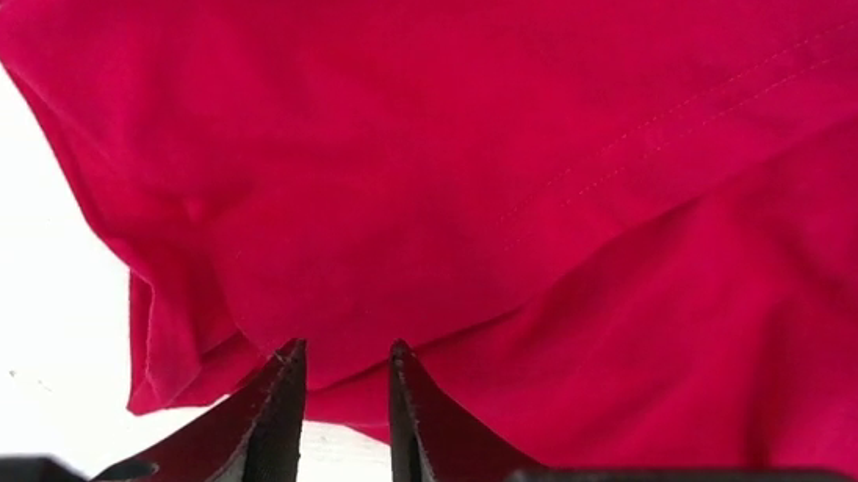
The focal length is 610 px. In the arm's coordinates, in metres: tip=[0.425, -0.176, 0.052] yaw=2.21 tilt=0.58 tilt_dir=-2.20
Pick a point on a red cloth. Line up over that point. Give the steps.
Red cloth: at (544, 141)
Where the gripper would land: (361, 341)
Offset right in the image: about 0.046 m
Offset up in the image: about 0.055 m
Image right, in the arm's axes = (cos(yaw), sin(yaw)) = (cos(2.21), sin(2.21)) = (-0.597, 0.803)
Image up, in the arm's axes = (-sin(yaw), cos(yaw)) = (-0.803, -0.597)
Move = offset right * image right + offset up * image up = 0.046 * (-0.597, 0.803) + 0.055 * (-0.803, -0.597) = (-0.072, 0.004) m
Target = tip + move = (0.425, -0.176) + (-0.072, 0.004) = (0.353, -0.172) m
Length of the move = sqrt((-0.072)^2 + 0.004^2) = 0.072 m
Lined up before moving (within 0.02 m)? 0.072 >= 0.02, so no
